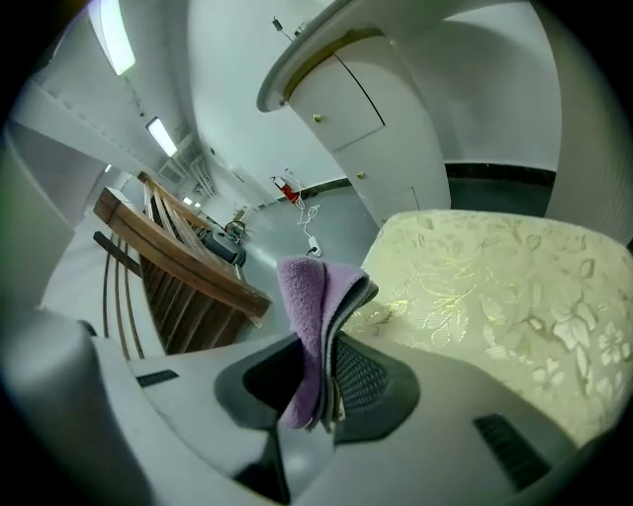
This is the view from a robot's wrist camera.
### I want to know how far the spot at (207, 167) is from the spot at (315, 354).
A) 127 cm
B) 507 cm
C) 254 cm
B

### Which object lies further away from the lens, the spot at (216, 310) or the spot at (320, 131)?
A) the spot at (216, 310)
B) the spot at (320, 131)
A

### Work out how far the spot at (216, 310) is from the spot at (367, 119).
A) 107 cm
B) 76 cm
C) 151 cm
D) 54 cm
C

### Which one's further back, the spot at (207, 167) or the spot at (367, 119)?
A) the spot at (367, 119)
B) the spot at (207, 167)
B

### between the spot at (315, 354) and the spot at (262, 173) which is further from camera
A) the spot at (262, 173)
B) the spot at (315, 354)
A

